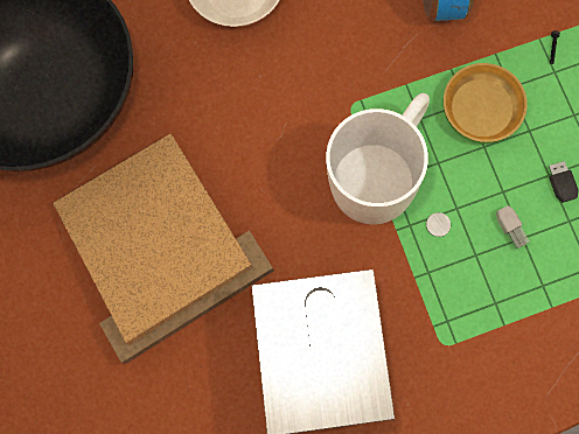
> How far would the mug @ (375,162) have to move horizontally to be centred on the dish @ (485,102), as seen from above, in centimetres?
11.6 cm
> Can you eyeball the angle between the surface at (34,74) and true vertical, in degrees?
90 degrees
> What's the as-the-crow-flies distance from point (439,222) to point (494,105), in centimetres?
11.4 cm
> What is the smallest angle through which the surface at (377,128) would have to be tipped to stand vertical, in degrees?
2 degrees
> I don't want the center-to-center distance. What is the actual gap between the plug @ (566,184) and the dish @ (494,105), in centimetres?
4.0 cm
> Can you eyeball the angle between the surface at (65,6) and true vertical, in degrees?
35 degrees
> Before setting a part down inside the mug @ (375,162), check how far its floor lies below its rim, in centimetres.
7.7 cm
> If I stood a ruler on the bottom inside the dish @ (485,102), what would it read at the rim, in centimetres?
1.4 cm
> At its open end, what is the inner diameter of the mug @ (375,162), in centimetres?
7.1 cm
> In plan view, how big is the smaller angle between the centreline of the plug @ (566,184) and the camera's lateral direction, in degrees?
75 degrees
